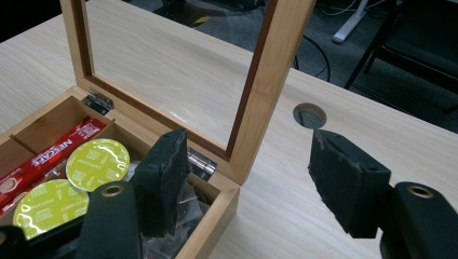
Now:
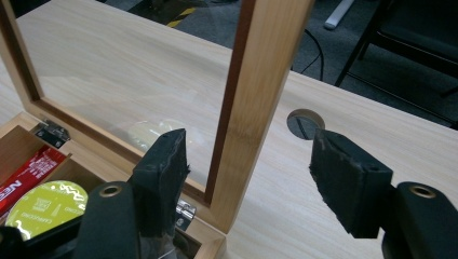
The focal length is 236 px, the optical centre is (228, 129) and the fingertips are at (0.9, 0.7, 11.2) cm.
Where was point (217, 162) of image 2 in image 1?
[239, 122]
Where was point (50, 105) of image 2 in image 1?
[99, 79]
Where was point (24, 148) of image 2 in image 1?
[74, 115]
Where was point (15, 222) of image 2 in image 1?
[73, 166]
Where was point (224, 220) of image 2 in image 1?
[239, 172]
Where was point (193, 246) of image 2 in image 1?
[214, 191]
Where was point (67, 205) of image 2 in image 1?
[112, 157]
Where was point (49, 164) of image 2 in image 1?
[93, 129]
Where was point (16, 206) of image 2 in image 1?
[73, 154]
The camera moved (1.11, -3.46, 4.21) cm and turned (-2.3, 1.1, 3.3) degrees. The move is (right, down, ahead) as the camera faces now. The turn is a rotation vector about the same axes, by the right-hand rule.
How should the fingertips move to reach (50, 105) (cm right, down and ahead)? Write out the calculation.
Same point in image 1: (99, 79)
Lens distortion: small
Without the rotation = (99, 79) rotated by (2.3, -1.1, -3.3) degrees = (89, 76)
Disparity in x = 89 − 50 = 39 px
Pixels from centre = 89 − 228 = -139 px
Depth = (focal length × move right − pixels from centre × move ahead) ÷ disparity = (236 × 1.11 − (-139) × 4.21) ÷ 39 = (261.96 − (-585.19)) ÷ 39 = 847.15 ÷ 39 = 21.7 cm
Right of the camera ≈ -16.6 cm
Down from the camera ≈ -2.2 cm
From the fingertips = (right, down, depth) − fingertips = (-16.6, -2.2, 21.7) − (0.9, 0.7, 11.2) = (-17.5, -2.9, 10.5) cm
Between the fingers? no
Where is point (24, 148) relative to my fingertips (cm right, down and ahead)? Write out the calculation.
Same point in image 1: (74, 115)
Lens distortion: small
Without the rotation = (74, 115) rotated by (2.3, -1.1, -3.3) degrees = (66, 114)
Disparity in x = 66 − 24 = 42 px
Pixels from centre = 66 − 228 = -162 px
Depth = (focal length × move right − pixels from centre × move ahead) ÷ disparity = (236 × 1.11 − (-162) × 4.21) ÷ 42 = (261.96 − (-682.02)) ÷ 42 = 943.98 ÷ 42 = 22.5 cm
Right of the camera ≈ -19.7 cm
Down from the camera ≈ 1.9 cm
From the fingertips = (right, down, depth) − fingertips = (-19.7, 1.9, 22.5) − (0.9, 0.7, 11.2) = (-20.6, 1.2, 11.3) cm
Between the fingers? no
